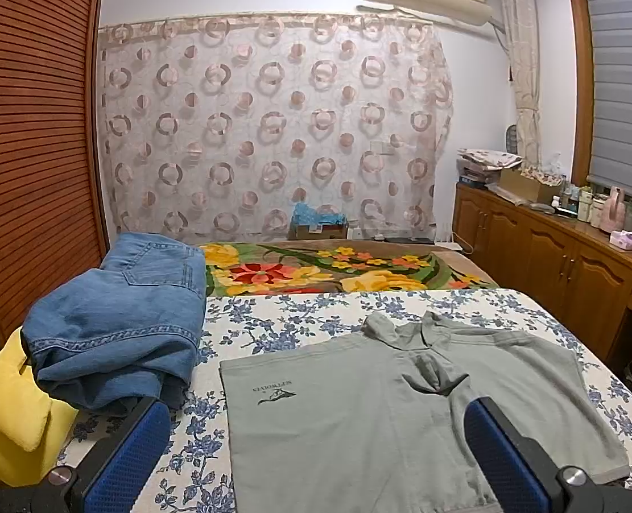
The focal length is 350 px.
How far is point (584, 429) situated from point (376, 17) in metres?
2.32

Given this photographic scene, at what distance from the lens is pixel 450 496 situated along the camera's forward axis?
0.697ft

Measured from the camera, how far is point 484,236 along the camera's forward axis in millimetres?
1989

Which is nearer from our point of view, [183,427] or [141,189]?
[183,427]

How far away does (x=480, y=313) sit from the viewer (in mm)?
493

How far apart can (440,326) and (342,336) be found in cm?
13.8

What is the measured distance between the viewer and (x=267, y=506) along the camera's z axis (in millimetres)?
205

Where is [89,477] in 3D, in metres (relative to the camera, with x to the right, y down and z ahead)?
(-0.053, 0.049, 0.056)

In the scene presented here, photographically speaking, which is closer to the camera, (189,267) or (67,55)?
(189,267)

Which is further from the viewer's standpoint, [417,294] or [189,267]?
[417,294]

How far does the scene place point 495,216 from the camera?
1.86 meters

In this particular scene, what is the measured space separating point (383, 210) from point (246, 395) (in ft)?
6.63

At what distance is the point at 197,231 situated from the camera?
7.020ft

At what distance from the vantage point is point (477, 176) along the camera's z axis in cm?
205.7

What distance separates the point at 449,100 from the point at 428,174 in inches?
21.22

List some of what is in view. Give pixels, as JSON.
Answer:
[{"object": "yellow cushion", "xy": [15, 412]}]

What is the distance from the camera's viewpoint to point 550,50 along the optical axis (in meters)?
1.56

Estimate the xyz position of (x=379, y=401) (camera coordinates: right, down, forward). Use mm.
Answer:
(62, 140, 319)
